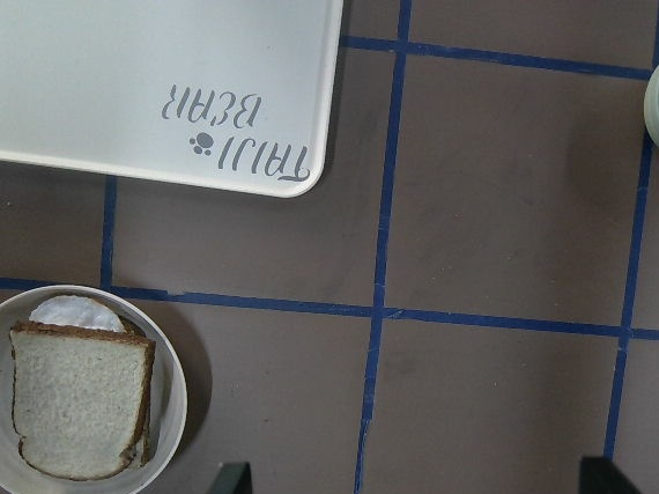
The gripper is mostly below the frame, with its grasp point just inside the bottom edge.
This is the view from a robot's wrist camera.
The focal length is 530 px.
What is the distance that the fingertips are from the plate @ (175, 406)? 0.389 m
In which lateral direction, left or right, does the bread sit relative to the gripper? Left
How far ahead of your fingertips is the bread, counting only the way the gripper faces? 0.292 m
